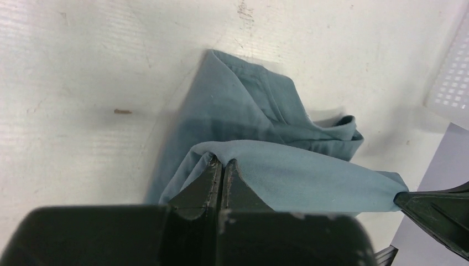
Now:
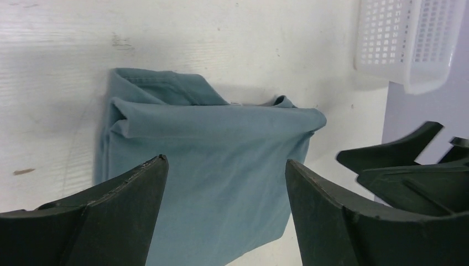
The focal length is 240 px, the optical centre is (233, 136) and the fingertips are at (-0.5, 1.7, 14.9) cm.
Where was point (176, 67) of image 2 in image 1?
[280, 52]
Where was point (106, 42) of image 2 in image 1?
[233, 6]
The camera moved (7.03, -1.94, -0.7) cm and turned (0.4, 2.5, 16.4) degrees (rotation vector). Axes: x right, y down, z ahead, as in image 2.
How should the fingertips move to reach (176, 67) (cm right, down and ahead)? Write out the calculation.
In image 1: (280, 52)
Lens distortion: small
Without the rotation = (280, 52) rotated by (-0.4, -2.5, -16.4) degrees = (244, 46)
Shift in x = 244 - 176 = 68 px
Pixels from centre = 244 - 233 = 11 px
Depth = (focal length * move right - pixels from centre * move ahead) / shift = (240 * 7.03 - 11 * (-0.7)) / 68 = (1687.2 - (-7.7)) / 68 = 1694.9 / 68 = 24.9 cm
Right of the camera = (x - centre x) * depth / focal length = (176 - 233) * 24.9 / 240 = -5.9 cm
Down from the camera = (y - centre y) * depth / focal length = (67 - 136) * 24.9 / 240 = -7.2 cm
From the fingertips = (right, down, depth) - fingertips = (-5.9, -7.2, 24.9) - (-0.5, 1.7, 14.9) = (-5.4, -8.9, 10.0) cm
Between the fingers? no
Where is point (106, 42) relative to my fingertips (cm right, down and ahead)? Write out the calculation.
In image 1: (233, 6)
Lens distortion: small
Without the rotation = (233, 6) rotated by (-0.4, -2.5, -16.4) degrees = (186, 14)
Shift in x = 186 - 106 = 80 px
Pixels from centre = 186 - 233 = -47 px
Depth = (focal length * move right - pixels from centre * move ahead) / shift = (240 * 7.03 - (-47) * (-0.7)) / 80 = (1687.2 - 32.9) / 80 = 1654.3 / 80 = 20.7 cm
Right of the camera = (x - centre x) * depth / focal length = (106 - 233) * 20.7 / 240 = -11.0 cm
Down from the camera = (y - centre y) * depth / focal length = (42 - 136) * 20.7 / 240 = -8.1 cm
From the fingertips = (right, down, depth) - fingertips = (-11.0, -8.1, 20.7) - (-0.5, 1.7, 14.9) = (-10.5, -9.8, 5.8) cm
Between the fingers? no
